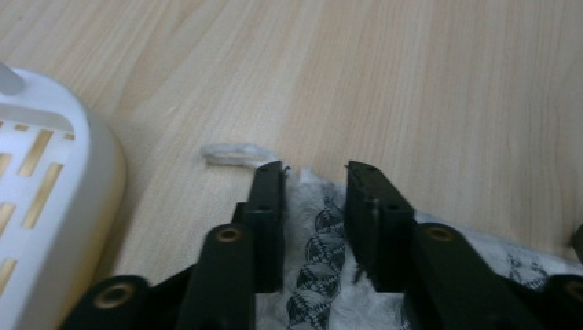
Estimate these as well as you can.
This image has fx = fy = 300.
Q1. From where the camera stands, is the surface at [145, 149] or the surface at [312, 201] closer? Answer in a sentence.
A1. The surface at [145, 149] and the surface at [312, 201] differ in depth, and the closer of them is the surface at [312, 201].

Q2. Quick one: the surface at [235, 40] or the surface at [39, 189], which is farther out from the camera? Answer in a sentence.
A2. Depth comparison of the surface at [39, 189] and the surface at [235, 40]: the farther is the surface at [235, 40].

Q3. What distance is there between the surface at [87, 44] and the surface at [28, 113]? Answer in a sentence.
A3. The surface at [87, 44] and the surface at [28, 113] are 5.3 cm apart.

